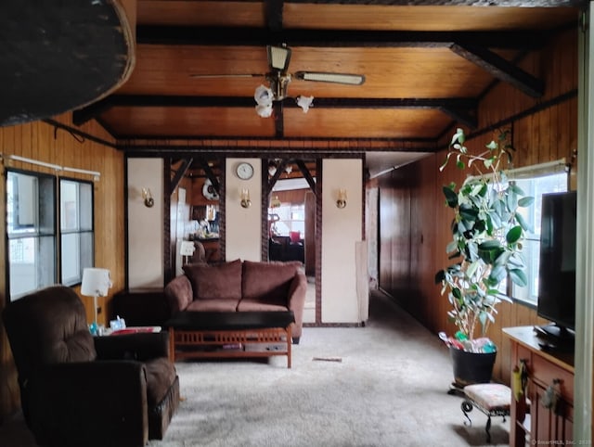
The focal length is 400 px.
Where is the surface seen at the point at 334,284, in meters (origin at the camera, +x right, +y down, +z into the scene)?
(0.54, 0.87, 5.70)

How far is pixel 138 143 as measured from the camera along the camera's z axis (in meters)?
5.62

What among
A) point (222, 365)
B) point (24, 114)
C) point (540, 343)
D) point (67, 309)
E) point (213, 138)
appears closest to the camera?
point (24, 114)

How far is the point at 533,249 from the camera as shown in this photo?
349 centimetres

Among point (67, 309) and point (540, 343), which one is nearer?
point (540, 343)

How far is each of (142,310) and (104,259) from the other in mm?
836

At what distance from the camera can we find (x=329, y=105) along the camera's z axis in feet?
14.8

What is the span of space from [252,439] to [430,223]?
372 centimetres

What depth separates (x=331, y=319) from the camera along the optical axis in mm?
5688

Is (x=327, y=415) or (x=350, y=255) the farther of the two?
(x=350, y=255)

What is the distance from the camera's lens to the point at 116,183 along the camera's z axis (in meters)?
5.46

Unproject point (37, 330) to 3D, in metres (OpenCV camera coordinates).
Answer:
(-1.68, 0.70, 2.59)

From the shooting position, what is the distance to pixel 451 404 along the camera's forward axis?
334 centimetres

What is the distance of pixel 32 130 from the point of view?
3.53 m

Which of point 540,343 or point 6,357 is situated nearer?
point 540,343

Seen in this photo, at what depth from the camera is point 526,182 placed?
3.59 m

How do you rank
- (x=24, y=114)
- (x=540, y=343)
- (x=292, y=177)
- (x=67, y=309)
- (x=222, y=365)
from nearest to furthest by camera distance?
(x=24, y=114) < (x=540, y=343) < (x=67, y=309) < (x=222, y=365) < (x=292, y=177)

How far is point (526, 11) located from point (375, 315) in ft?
14.7

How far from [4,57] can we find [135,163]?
5.52m

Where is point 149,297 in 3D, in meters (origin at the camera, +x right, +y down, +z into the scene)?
(-1.96, 0.98, 5.32)

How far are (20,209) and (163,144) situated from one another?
244 cm

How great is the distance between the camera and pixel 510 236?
9.75 ft

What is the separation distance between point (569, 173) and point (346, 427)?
2461mm
